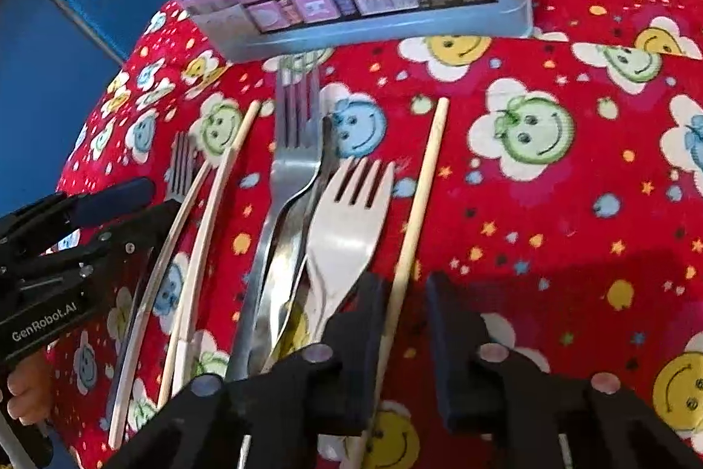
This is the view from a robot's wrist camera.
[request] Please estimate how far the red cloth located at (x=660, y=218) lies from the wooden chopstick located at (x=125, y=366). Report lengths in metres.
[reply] ~0.245 m
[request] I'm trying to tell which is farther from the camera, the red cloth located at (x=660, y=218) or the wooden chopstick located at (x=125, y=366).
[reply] the wooden chopstick
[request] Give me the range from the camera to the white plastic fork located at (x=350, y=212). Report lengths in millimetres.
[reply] ~135 mm
